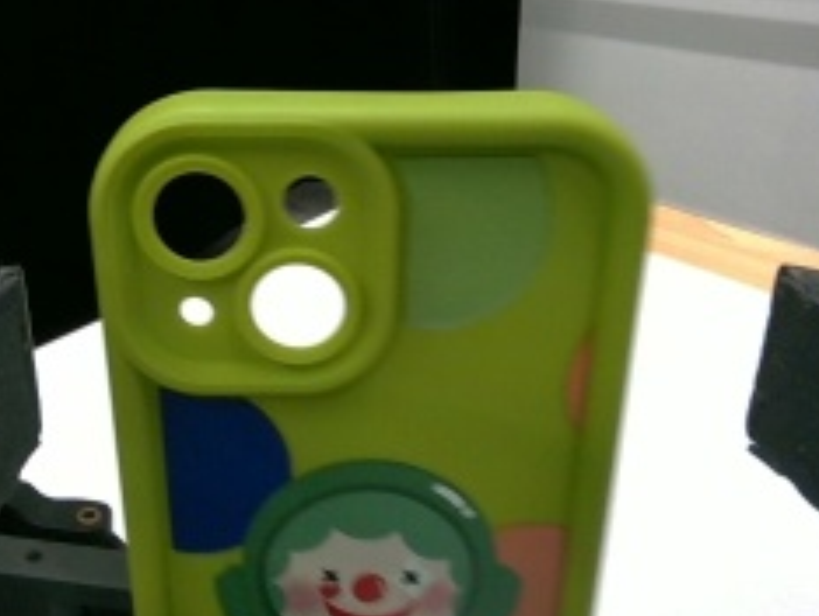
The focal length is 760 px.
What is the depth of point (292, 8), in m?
1.449
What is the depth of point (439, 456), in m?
0.114
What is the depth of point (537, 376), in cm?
11.0
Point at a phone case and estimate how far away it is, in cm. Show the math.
Position in the image: (369, 386)
Edges: (110, 378), (624, 378)
Size in the image = 624 - 110 = 514 px
True size ≈ 7.4 cm
Distance = focal length × true size / size in the image = 760 × 7.4 / 514 = 10.9 cm
